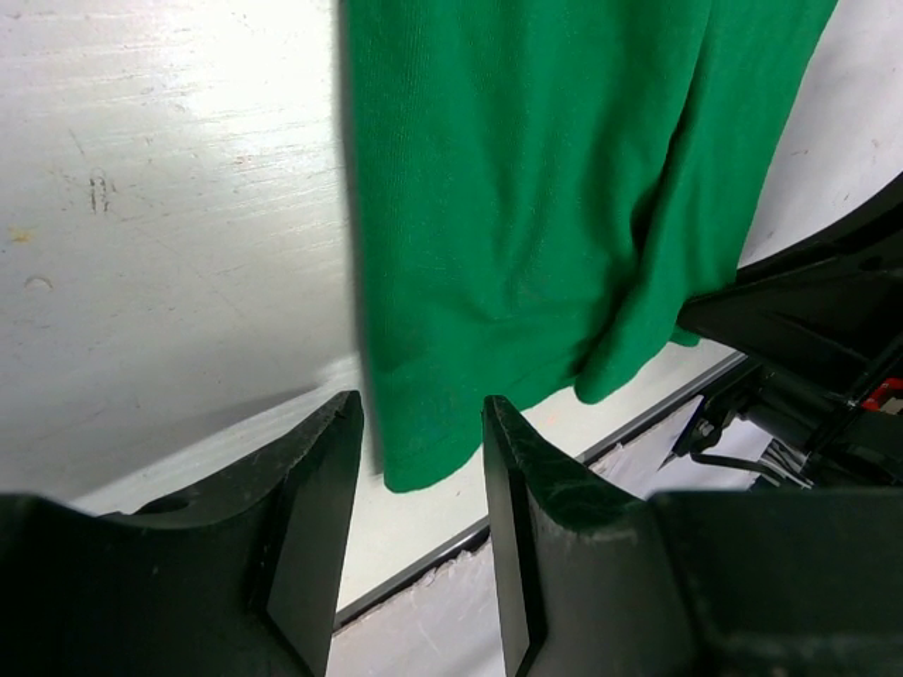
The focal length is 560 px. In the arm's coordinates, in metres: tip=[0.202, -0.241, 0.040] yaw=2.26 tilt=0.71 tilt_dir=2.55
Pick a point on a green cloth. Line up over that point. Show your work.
Green cloth: at (562, 155)
Going straight down, the gripper lands at: (379, 367)
Gap right in the picture ≈ 0.068 m
Gap up in the picture ≈ 0.046 m
Picture right, in the arm's axes = (cos(yaw), sin(yaw)) = (cos(2.26), sin(2.26)) = (-0.636, 0.772)
Picture up, in the arm's axes = (-sin(yaw), cos(yaw)) = (-0.772, -0.636)
Move = gap right × picture right + gap up × picture up = 0.068 × (-0.636, 0.772) + 0.046 × (-0.772, -0.636) = (-0.079, 0.023) m
Goal = tip + move = (0.202, -0.241) + (-0.079, 0.023) = (0.123, -0.218) m
Length of the move = √((-0.079)² + 0.023²) = 0.082 m
Lined up before moving (within 0.02 m)? 0.082 ≥ 0.02, so no
